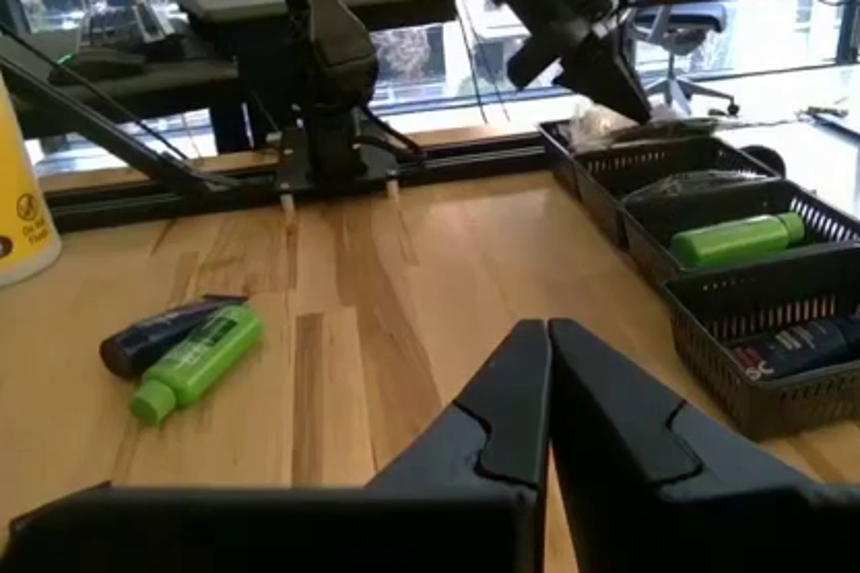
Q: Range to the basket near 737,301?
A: approx. 17.3 inches
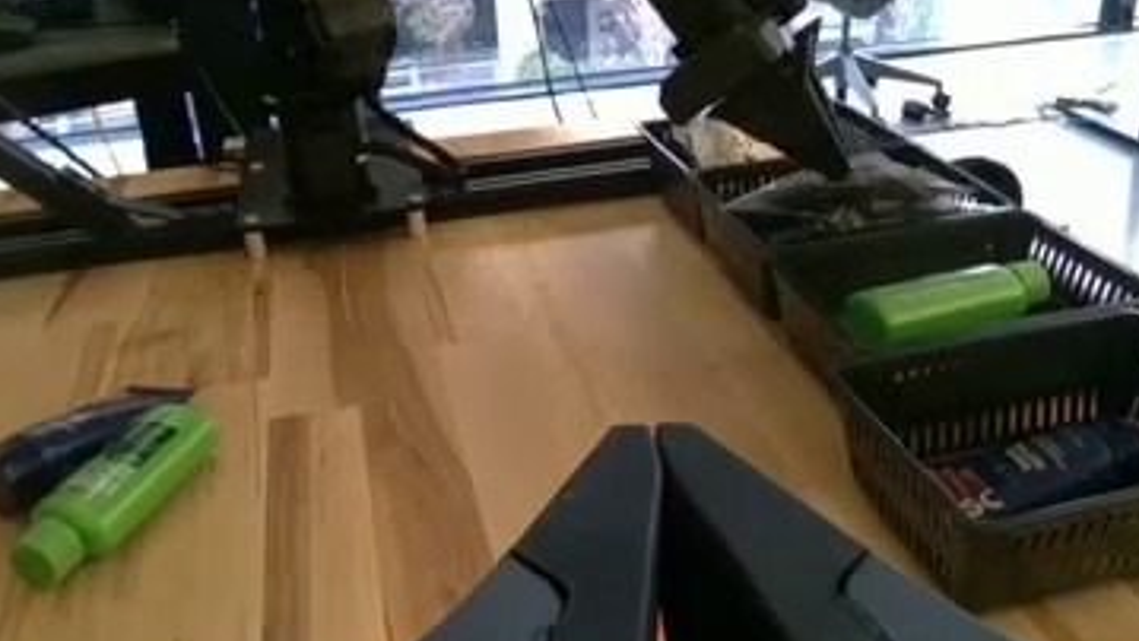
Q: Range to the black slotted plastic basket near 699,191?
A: approx. 24.8 inches
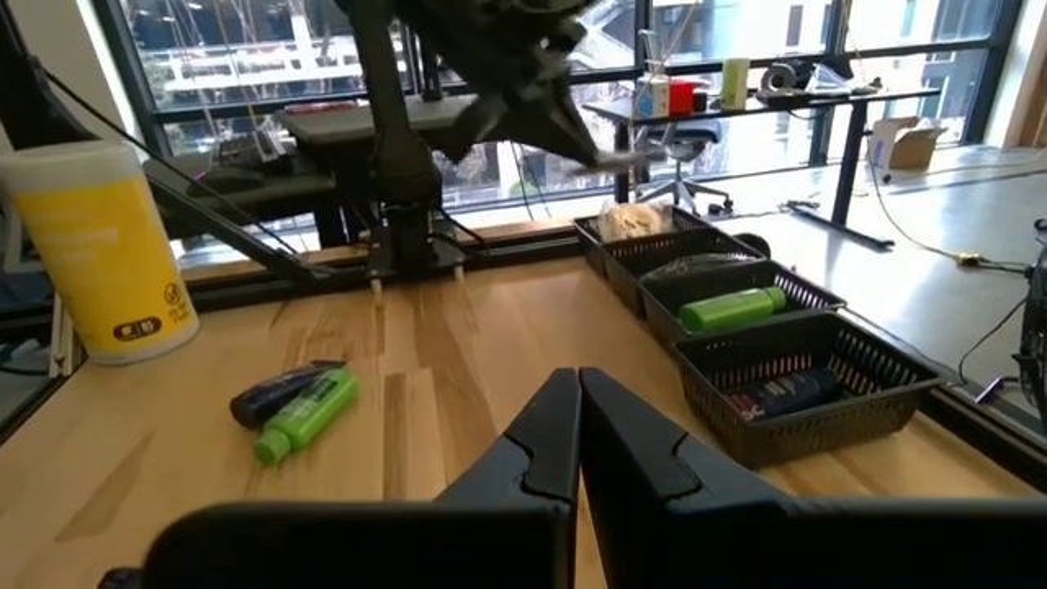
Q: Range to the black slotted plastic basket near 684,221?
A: approx. 27.9 inches
